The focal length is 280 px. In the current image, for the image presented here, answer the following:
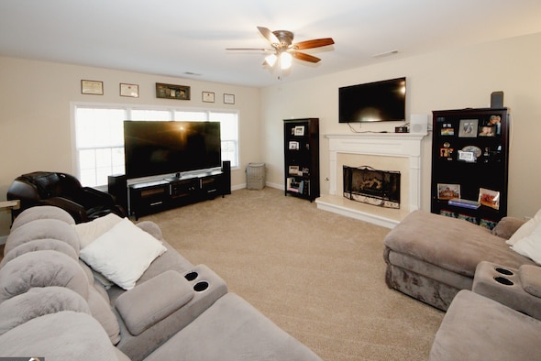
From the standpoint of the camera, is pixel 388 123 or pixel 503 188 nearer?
pixel 503 188

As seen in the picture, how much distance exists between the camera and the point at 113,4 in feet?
7.77

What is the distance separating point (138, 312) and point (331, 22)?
2.95 metres

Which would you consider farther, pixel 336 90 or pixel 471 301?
pixel 336 90

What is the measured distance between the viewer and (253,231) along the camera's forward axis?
415 cm

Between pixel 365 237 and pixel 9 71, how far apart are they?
5.46 m

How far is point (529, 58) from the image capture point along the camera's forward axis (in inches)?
126

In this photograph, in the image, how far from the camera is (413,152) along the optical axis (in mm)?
4256

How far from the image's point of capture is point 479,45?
3547mm

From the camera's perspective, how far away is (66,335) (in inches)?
33.2

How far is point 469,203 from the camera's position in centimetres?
349

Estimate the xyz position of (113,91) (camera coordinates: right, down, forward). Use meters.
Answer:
(-2.70, -1.54, 4.85)

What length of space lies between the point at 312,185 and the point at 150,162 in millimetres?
3109

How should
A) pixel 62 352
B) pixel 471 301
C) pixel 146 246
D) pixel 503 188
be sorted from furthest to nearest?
pixel 503 188
pixel 146 246
pixel 471 301
pixel 62 352

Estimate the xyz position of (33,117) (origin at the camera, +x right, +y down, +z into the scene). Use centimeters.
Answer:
(-348, -92, 417)

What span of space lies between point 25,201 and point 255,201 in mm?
3590

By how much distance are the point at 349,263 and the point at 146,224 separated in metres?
2.19

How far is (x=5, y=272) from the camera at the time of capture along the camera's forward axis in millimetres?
1151

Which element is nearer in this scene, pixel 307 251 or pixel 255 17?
pixel 255 17

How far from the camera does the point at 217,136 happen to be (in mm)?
5987

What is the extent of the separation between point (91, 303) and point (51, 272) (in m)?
0.25

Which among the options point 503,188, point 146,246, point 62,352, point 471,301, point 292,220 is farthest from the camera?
point 292,220

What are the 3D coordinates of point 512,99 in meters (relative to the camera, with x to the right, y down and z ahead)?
(3.04, -1.02, 3.35)
